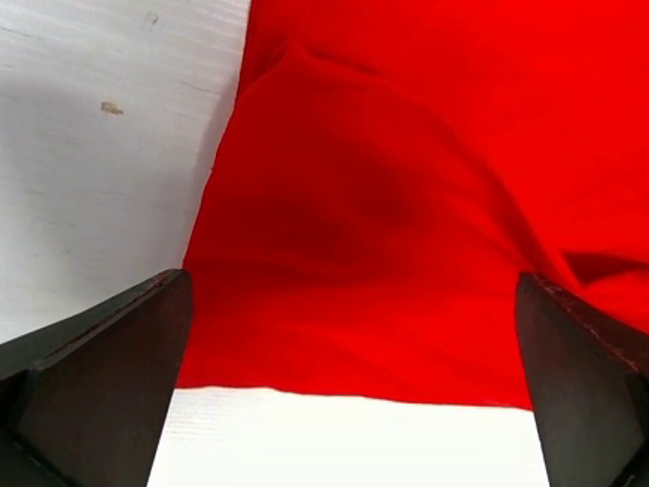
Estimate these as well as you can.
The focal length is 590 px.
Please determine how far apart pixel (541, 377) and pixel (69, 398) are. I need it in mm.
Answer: 92 millimeters
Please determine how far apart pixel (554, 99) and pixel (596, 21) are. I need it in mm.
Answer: 28 millimeters
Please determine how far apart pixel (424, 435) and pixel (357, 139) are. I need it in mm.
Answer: 176 millimeters
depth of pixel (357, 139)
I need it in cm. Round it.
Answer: 19 centimeters
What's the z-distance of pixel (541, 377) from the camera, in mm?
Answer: 125 millimeters
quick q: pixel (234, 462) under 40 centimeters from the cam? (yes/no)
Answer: Yes
